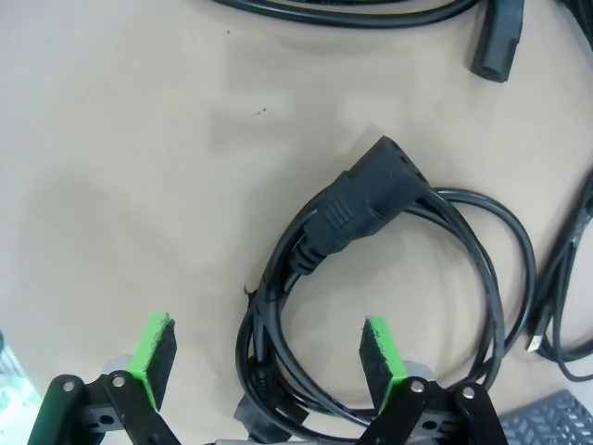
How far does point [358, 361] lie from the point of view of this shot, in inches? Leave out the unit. 7.1
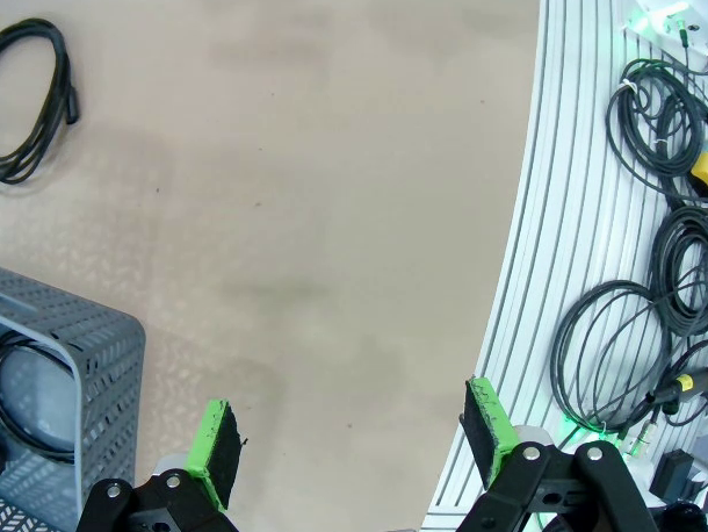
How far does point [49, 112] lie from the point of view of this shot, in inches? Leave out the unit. 10.7
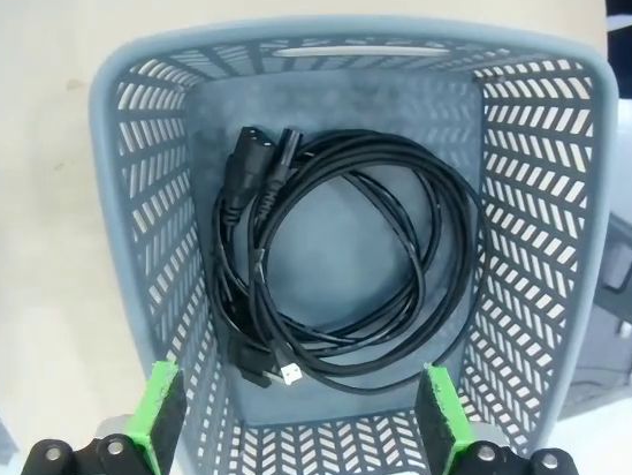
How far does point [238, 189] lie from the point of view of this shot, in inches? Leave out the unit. 9.4
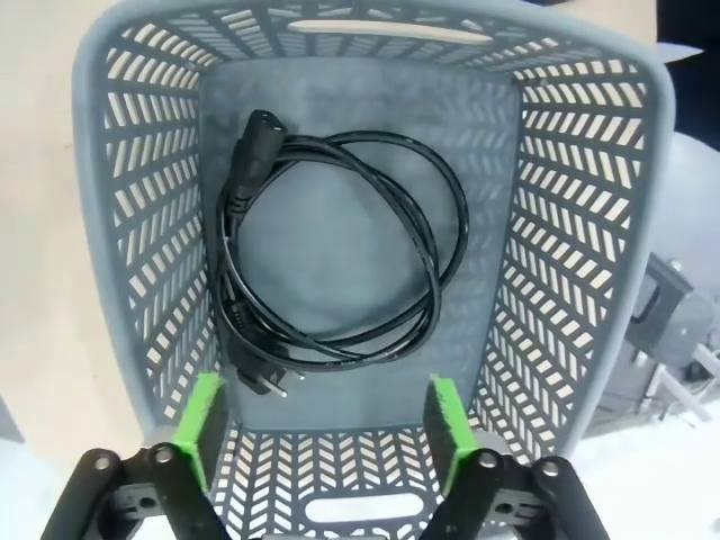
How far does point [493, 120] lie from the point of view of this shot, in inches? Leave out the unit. 9.3
